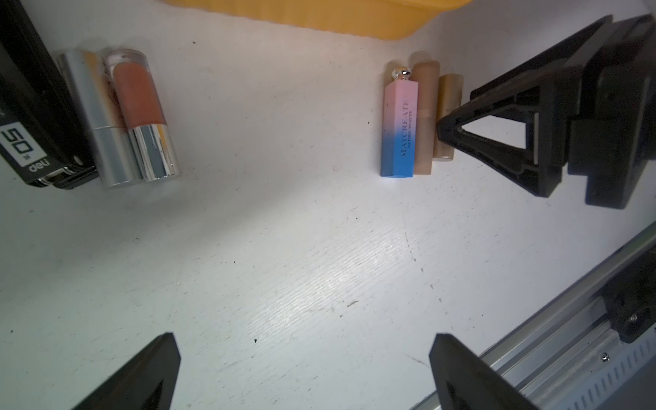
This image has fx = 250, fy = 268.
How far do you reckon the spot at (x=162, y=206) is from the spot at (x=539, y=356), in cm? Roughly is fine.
39
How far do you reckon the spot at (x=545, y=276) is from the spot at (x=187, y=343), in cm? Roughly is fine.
34
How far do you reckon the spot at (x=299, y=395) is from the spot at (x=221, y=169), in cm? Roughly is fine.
18
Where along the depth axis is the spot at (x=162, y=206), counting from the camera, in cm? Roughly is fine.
17
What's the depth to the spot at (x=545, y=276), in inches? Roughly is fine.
11
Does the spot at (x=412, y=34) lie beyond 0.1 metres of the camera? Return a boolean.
True
